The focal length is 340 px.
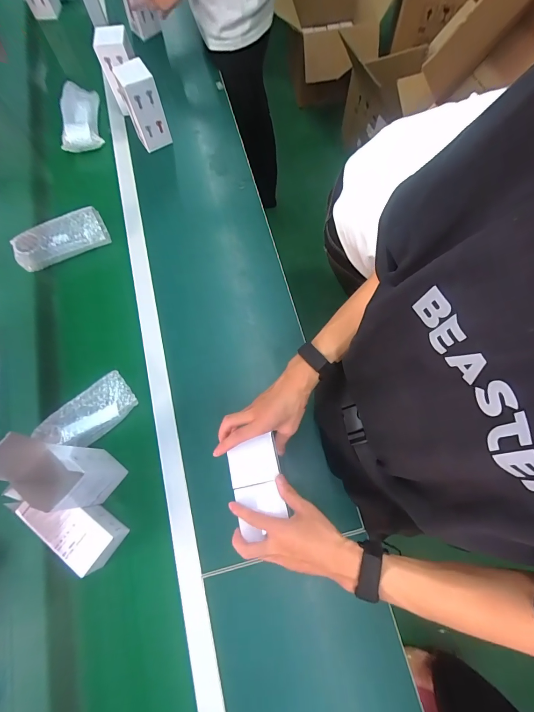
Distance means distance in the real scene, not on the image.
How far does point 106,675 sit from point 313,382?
29.01 inches

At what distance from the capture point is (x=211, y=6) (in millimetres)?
862

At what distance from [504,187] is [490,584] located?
0.360 metres

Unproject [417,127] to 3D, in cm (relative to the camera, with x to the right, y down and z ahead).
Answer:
(28.0, -42.3, 62.9)

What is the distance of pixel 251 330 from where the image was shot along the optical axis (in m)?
0.745

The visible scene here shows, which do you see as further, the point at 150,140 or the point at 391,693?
the point at 150,140

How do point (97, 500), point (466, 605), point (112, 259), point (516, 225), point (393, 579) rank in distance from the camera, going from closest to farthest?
point (516, 225)
point (466, 605)
point (393, 579)
point (97, 500)
point (112, 259)

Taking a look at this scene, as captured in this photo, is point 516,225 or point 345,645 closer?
point 516,225

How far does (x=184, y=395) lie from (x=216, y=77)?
2.971ft

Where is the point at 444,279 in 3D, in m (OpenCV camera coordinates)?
(0.139, -0.060, 0.265)

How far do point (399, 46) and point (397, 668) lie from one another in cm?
250.1

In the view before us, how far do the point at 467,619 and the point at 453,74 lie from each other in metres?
1.427

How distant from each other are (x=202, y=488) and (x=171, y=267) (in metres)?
0.602

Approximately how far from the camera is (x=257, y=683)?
0.608 m

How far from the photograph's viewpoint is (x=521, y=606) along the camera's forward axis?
1.024ft

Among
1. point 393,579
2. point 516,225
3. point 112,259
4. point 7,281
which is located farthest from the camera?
point 7,281

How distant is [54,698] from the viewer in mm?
612

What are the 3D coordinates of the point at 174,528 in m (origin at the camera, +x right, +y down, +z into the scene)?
(-0.189, 0.350, 0.688)

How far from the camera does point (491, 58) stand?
1385 millimetres

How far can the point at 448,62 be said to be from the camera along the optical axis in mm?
1023

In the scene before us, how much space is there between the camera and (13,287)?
1.024 metres

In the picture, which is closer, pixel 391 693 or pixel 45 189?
pixel 391 693

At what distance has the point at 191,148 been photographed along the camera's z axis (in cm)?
92.4
